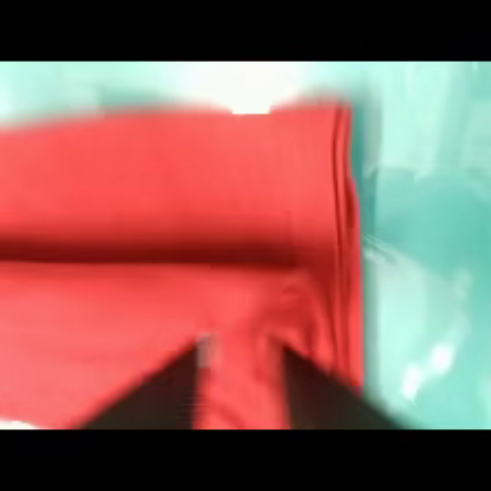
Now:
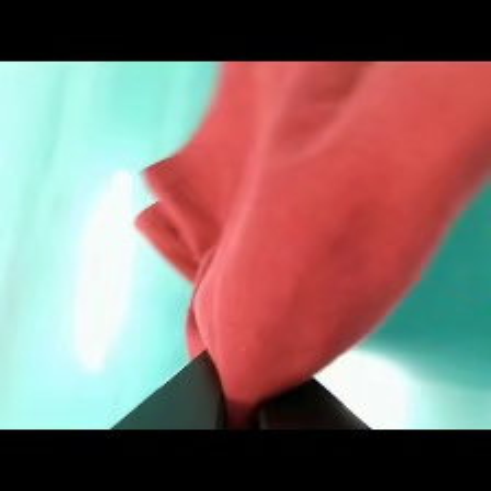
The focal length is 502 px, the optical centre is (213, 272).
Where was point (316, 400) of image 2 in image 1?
on the gripper
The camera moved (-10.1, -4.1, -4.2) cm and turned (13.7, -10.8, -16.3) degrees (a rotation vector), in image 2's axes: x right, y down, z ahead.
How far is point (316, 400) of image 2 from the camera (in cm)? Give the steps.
Same point in image 1: it moves with the camera, so can't triangulate
Depth ≈ 11.5 cm
